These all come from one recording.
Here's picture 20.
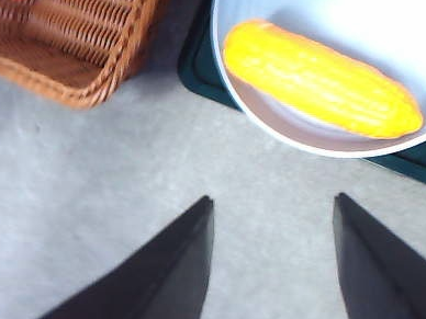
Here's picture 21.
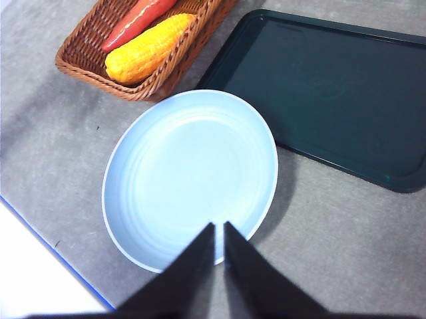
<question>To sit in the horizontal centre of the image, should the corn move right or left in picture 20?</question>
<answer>left</answer>
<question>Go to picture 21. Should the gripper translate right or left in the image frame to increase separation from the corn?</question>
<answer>right</answer>
